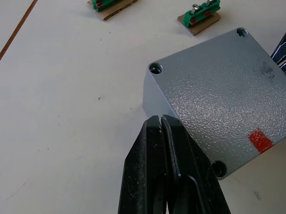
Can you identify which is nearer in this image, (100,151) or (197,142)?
(197,142)

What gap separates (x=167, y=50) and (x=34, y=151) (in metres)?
0.145

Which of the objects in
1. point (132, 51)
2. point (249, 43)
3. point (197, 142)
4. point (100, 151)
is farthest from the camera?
point (132, 51)

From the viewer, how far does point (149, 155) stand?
6.5cm

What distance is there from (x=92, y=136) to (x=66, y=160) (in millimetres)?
25

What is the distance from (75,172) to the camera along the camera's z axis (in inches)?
4.88

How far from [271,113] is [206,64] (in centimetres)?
4.4

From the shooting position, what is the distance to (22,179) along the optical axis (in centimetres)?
11.9

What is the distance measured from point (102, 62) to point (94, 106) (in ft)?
0.149

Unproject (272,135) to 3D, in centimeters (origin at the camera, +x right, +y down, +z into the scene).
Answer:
(6.8, 1.5, 9.0)

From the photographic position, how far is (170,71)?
0.328 ft

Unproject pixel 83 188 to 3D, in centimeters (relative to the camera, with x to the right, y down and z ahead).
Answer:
(-4.1, 5.6, 12.0)

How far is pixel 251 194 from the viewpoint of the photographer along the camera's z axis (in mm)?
124

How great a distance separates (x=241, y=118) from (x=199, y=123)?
2.3cm

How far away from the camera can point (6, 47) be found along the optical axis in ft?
0.524

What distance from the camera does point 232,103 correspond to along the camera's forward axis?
0.314 feet

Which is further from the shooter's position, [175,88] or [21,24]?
[21,24]

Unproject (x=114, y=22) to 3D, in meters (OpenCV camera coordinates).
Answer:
(-0.030, -0.090, 0.183)

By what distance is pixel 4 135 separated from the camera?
0.130m

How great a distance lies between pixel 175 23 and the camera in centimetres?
19.0

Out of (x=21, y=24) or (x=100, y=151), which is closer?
(x=100, y=151)

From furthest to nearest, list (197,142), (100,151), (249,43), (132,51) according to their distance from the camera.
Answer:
(132,51)
(100,151)
(249,43)
(197,142)

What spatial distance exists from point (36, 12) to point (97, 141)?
15.2cm
